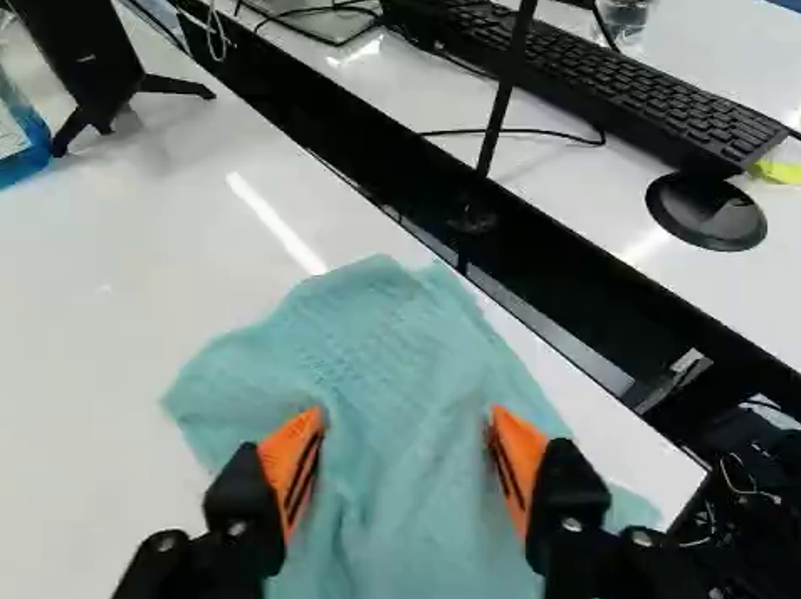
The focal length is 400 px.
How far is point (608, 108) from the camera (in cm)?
34.4
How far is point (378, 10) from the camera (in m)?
0.486
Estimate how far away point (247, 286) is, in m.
0.278
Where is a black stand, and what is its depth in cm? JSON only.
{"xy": [94, 114], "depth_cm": 29.2}
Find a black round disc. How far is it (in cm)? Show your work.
Location: (702, 210)
Opposite edges: (647, 192), (766, 231)
Size in the image = sqrt((766 - 647)^2 + (231 - 192)^2) = 125 px
Actual size ≈ 9.1 cm
Depth = focal length * actual size / size in the image = 400 * 9.1 / 125 = 29.1 cm
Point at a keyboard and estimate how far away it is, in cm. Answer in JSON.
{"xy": [687, 126], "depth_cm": 32.7}
